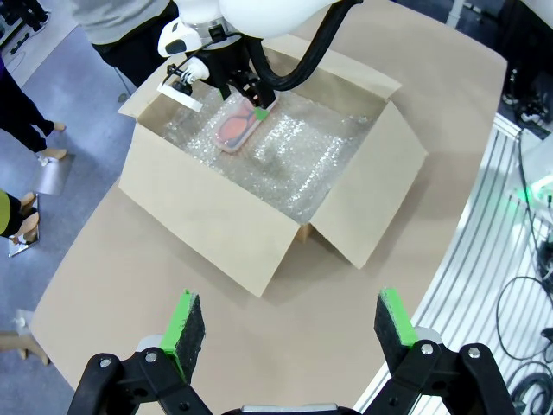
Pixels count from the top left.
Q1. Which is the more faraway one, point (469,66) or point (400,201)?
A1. Point (469,66).

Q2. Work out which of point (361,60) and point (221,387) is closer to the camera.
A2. Point (221,387).

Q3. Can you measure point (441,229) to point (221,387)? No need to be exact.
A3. About 18 in.

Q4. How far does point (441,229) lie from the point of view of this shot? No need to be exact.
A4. About 19 in.

